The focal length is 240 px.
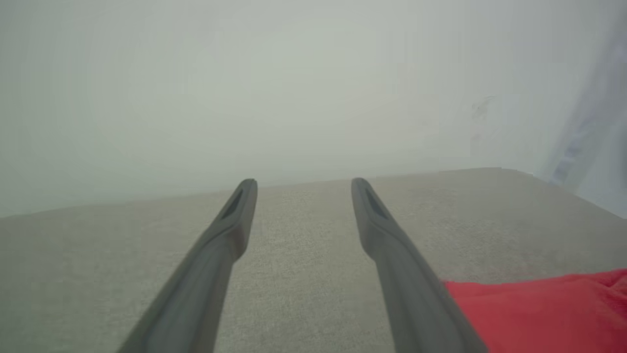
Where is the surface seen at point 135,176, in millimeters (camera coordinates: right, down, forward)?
(-380, 23, 510)

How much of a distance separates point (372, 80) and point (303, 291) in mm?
492

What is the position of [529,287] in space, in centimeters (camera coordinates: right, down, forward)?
(23.4, 13.2, 24.5)

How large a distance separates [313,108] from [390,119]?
8.35 inches

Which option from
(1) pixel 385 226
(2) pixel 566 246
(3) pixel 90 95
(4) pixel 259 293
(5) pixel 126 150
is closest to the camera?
(1) pixel 385 226

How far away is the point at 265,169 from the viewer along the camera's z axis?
58.4cm

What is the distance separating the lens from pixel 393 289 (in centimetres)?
6.6

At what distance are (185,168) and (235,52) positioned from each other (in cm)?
27.0

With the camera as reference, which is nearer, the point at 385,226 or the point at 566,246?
the point at 385,226

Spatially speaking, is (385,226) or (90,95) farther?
(90,95)

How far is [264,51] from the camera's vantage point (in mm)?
481

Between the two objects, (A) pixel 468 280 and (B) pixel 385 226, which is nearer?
(B) pixel 385 226

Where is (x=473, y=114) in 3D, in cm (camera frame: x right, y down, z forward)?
(47.2, -15.0, 69.3)

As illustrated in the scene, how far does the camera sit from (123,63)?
42.5 cm

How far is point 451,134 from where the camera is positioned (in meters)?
0.701

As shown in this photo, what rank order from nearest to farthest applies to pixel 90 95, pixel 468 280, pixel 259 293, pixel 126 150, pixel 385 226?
pixel 385 226 → pixel 259 293 → pixel 468 280 → pixel 90 95 → pixel 126 150

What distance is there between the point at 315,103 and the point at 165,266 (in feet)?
1.397

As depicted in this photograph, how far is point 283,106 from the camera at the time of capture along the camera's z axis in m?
0.536

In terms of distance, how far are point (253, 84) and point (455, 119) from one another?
56.5 cm

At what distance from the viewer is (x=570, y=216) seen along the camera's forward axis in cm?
37.8

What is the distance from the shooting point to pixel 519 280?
25.4cm

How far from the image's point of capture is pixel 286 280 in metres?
0.243

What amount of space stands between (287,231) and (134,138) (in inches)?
15.51
